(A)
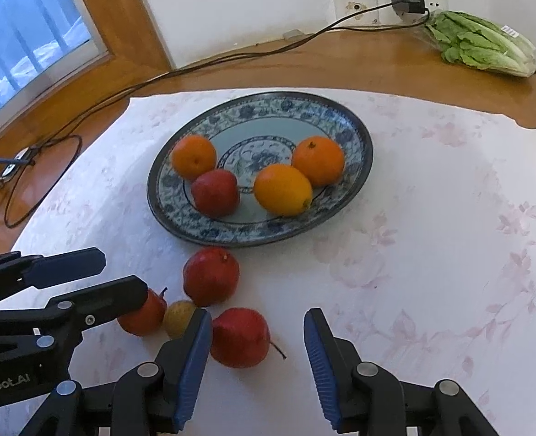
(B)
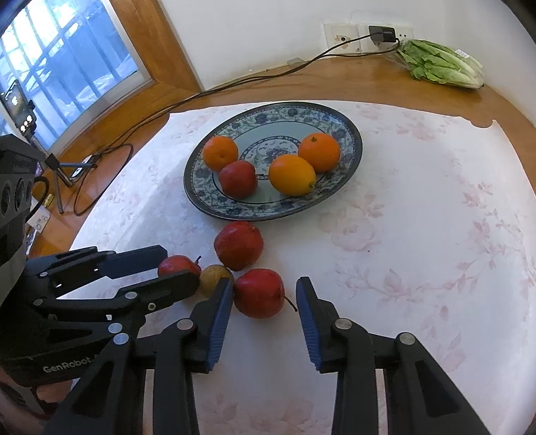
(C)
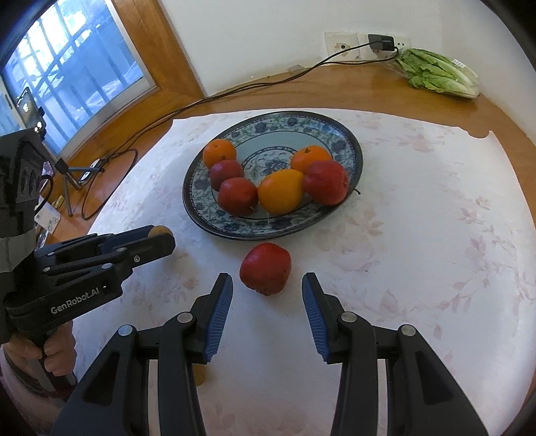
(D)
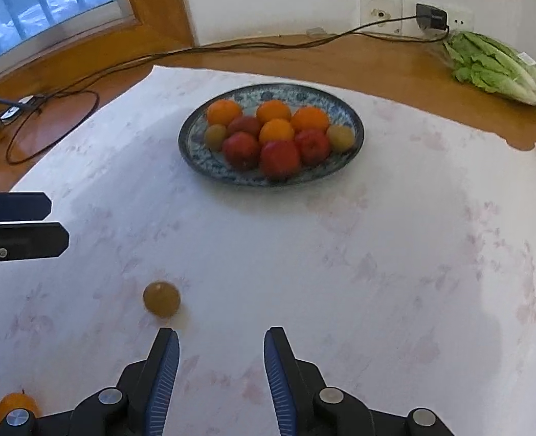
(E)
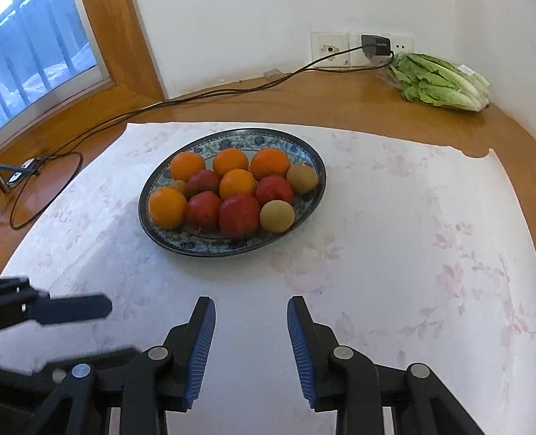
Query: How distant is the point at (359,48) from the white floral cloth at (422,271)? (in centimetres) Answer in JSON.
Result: {"answer_cm": 52}
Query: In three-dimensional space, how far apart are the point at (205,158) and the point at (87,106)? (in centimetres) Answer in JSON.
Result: {"answer_cm": 41}
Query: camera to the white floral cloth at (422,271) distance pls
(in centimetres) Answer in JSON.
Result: {"answer_cm": 17}
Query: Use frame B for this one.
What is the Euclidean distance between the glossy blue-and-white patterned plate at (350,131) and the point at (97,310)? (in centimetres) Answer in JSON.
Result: {"answer_cm": 24}
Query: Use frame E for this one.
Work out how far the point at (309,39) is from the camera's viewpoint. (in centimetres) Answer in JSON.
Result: {"answer_cm": 47}
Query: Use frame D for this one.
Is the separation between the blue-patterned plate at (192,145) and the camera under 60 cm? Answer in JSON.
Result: {"answer": true}
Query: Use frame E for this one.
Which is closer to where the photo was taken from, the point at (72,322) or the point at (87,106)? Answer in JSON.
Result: {"answer": "point at (72,322)"}
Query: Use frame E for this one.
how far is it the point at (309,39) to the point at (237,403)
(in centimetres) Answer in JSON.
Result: {"answer_cm": 61}
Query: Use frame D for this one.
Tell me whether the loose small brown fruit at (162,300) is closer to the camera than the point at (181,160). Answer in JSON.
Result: {"answer": true}
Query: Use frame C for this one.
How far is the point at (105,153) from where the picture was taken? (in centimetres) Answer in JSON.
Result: {"answer_cm": 47}
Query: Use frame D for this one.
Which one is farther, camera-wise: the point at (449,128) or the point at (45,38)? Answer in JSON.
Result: {"answer": "point at (45,38)"}
